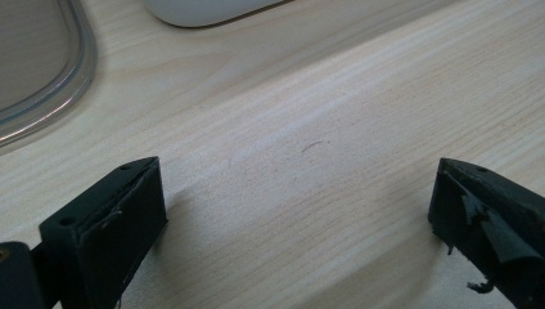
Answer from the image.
How far does the camera sit from the surface at (458,274)? In mm, please. No need to be exact.
=> Around 89 mm
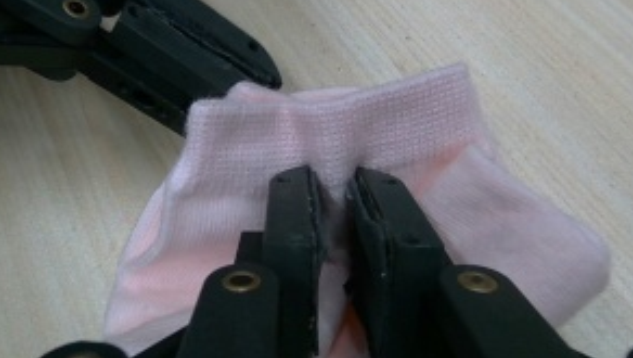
How far does the camera sit from the surface at (579,90)? In mm, please. No need to be exact.
=> Around 131 mm
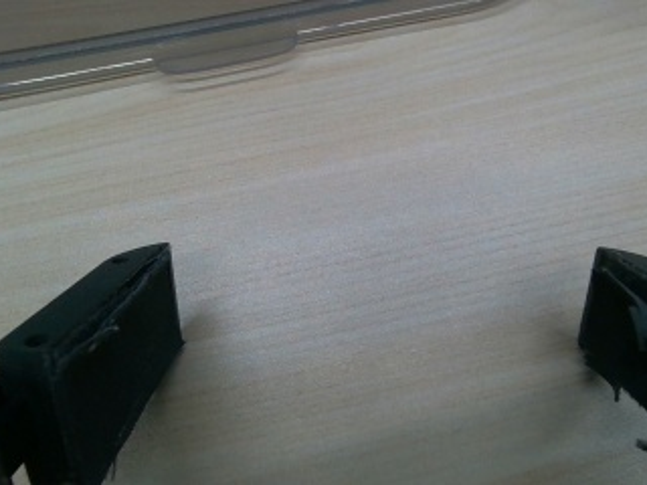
How far does the camera sit from the surface at (47,87)? In mm, please. No need to be exact.
=> Around 137 mm
